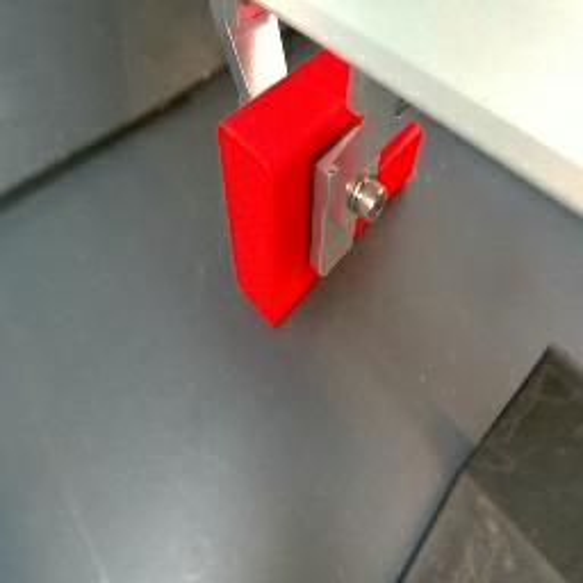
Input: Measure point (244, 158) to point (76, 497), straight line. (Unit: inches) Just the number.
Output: 4.0
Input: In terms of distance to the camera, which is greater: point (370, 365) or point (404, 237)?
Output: point (404, 237)
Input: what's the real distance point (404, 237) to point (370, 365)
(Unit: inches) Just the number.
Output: 2.2
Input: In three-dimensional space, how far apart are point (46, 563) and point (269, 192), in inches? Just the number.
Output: 4.4
